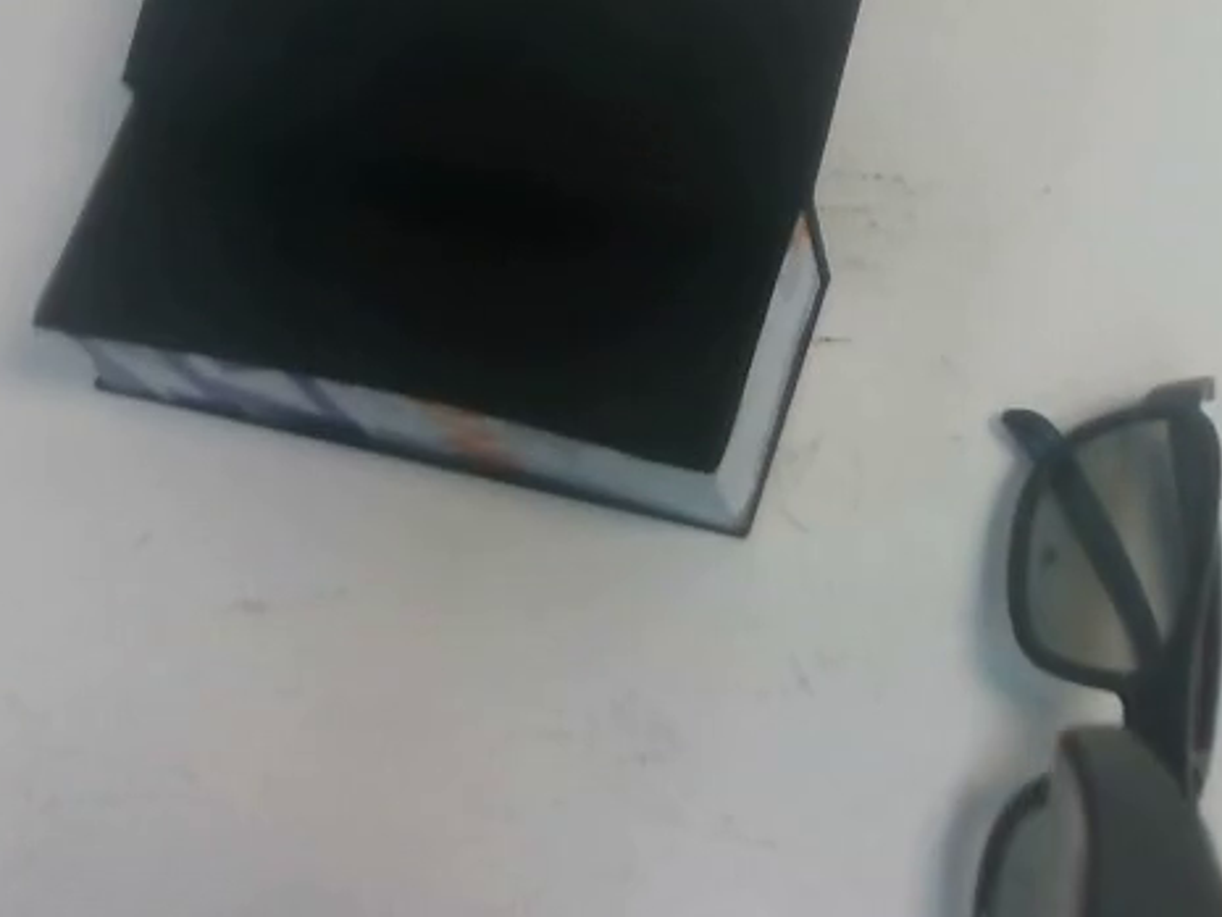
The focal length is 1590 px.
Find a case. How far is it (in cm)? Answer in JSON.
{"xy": [461, 182], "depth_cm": 34.5}
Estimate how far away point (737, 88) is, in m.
0.333
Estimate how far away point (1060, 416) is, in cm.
35.2
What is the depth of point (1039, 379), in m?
0.355
